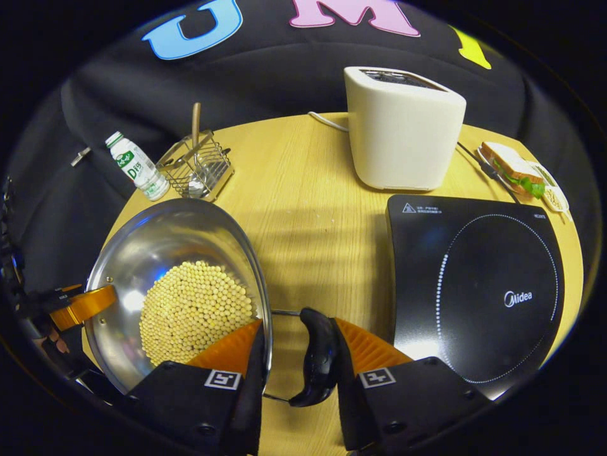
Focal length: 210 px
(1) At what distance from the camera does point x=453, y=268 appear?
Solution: Approx. 0.138 m.
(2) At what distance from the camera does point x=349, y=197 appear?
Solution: Approx. 0.264 m.
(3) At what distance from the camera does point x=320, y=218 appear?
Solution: Approx. 0.252 m.
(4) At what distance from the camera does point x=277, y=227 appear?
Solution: Approx. 0.256 m.
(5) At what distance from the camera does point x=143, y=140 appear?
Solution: Approx. 0.459 m.
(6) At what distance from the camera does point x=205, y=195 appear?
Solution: Approx. 0.292 m.
